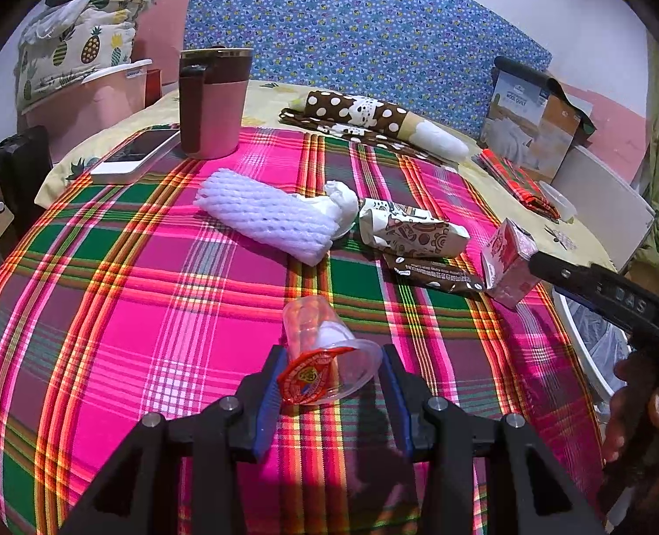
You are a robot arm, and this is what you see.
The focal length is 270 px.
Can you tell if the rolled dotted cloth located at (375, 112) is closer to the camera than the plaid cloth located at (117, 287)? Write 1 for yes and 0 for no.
0

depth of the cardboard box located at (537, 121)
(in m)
0.78 m.

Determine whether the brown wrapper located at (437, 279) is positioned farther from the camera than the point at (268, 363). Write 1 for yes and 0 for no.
1

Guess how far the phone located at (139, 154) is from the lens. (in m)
0.24 m.

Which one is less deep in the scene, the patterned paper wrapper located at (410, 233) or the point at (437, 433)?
The point at (437, 433).

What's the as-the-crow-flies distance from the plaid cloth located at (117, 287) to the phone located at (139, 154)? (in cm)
20 cm.

